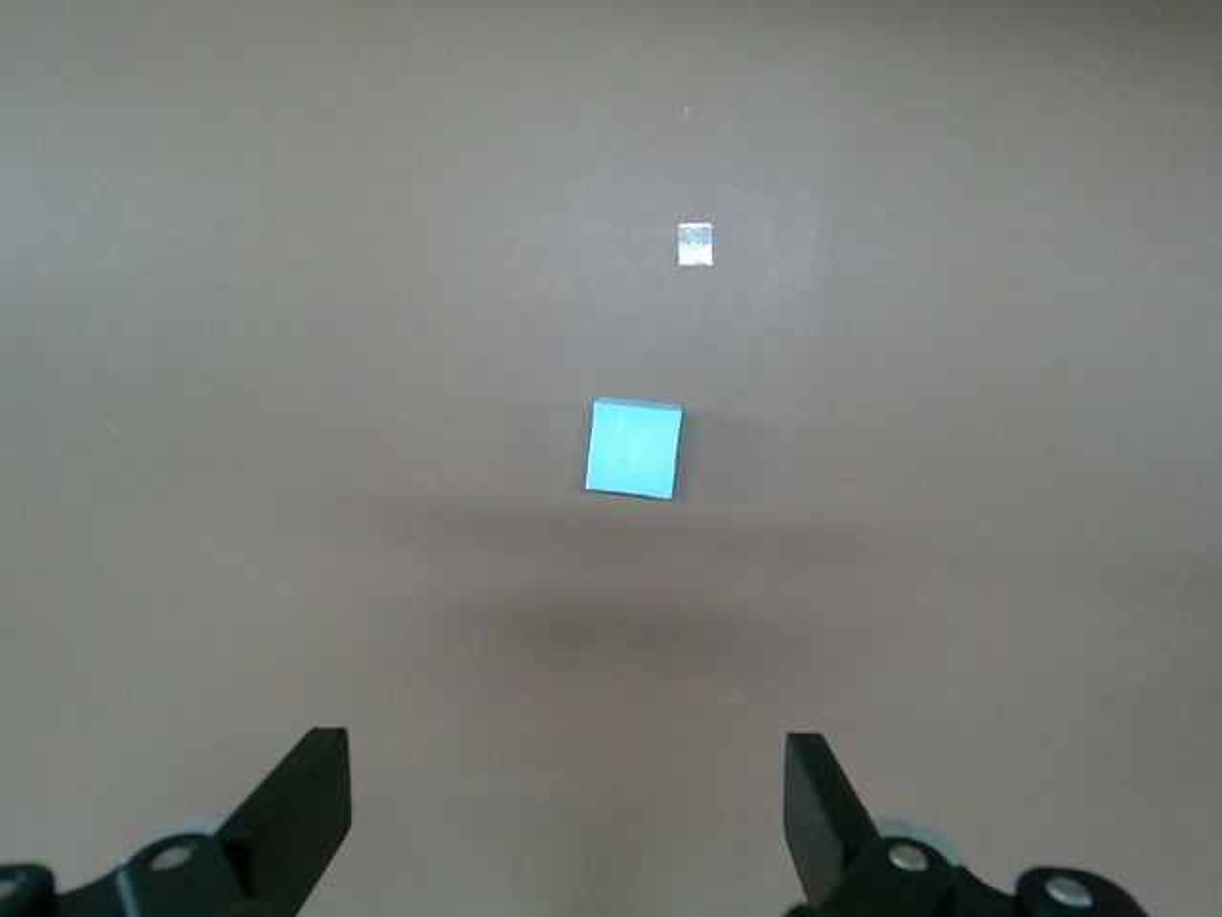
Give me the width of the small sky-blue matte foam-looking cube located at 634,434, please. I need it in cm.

6

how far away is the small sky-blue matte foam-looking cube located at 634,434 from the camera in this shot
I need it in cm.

51

